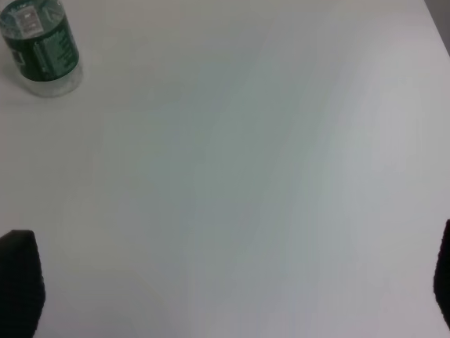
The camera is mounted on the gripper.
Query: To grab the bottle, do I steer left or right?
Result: left
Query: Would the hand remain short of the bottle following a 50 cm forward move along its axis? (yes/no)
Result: no
